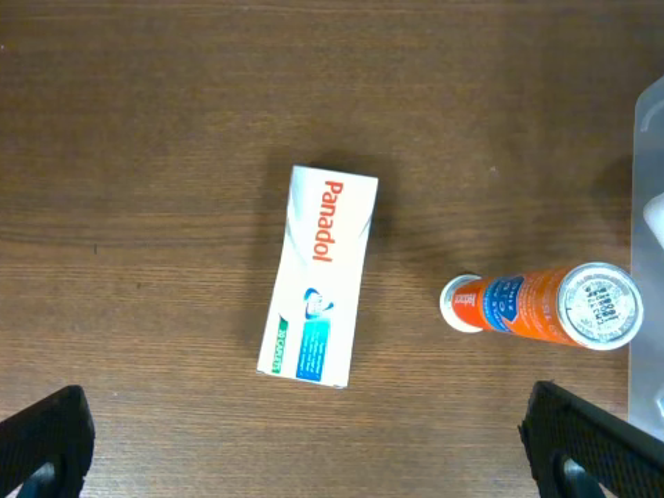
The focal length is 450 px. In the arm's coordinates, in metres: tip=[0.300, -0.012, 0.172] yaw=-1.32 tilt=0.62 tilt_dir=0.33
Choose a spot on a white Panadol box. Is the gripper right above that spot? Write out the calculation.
White Panadol box: pixel (313, 313)
Spot straight below the gripper: (327, 355)
Gap right in the image ~ -0.009 m
Gap up in the image ~ 0.023 m
Image right, in the arm's axes = (cos(yaw), sin(yaw)) = (cos(-1.32), sin(-1.32)) = (0.248, -0.969)
Image up, in the arm's axes = (-sin(yaw), cos(yaw)) = (0.969, 0.248)
Move = gap right * image right + gap up * image up = -0.009 * (0.248, -0.969) + 0.023 * (0.969, 0.248) = (0.020, 0.014) m
New position = tip + move = (0.300, -0.012) + (0.020, 0.014) = (0.320, 0.002) m
Distance to move = sqrt(0.020**2 + 0.014**2) = 0.024 m
Lined up (within 0.02 m)? 0.024 >= 0.02, so no
